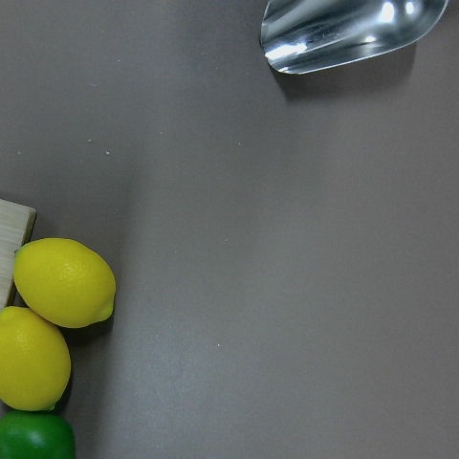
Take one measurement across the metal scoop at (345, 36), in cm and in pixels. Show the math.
Real size ≈ 13.0 cm
Opposite edges: (260, 36), (422, 36)
Apparent size = 422 − 260 = 162 px
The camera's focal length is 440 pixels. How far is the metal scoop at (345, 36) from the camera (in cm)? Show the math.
Depth = focal length × real size ÷ apparent size = 440 × 13.0 ÷ 162 = 35.3 cm
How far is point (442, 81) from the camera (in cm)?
39.7
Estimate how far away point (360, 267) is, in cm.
39.9
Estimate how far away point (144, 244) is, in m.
0.402
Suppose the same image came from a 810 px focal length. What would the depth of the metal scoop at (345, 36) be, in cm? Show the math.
Depth = focal length × real size ÷ apparent size = 810 × 13.0 ÷ 162 = 65.0 cm
